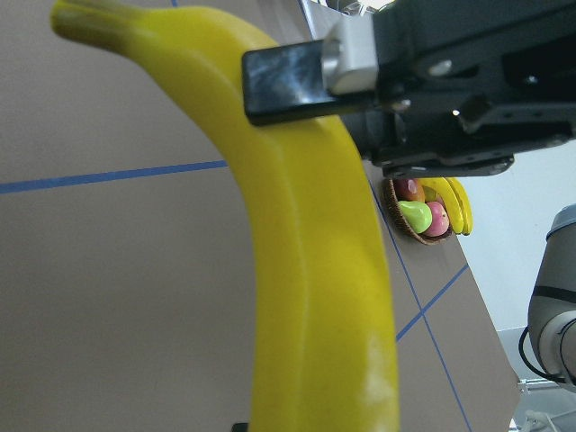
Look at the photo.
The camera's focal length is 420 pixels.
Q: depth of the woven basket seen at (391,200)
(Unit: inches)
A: about 37.3 in
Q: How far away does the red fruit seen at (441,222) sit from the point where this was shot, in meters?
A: about 0.980 m
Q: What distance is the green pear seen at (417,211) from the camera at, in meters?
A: about 0.946 m
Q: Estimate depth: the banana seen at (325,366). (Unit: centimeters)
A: about 12.1 cm
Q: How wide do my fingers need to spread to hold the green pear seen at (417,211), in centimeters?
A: about 5.8 cm
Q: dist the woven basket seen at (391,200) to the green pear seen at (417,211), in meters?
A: about 0.064 m
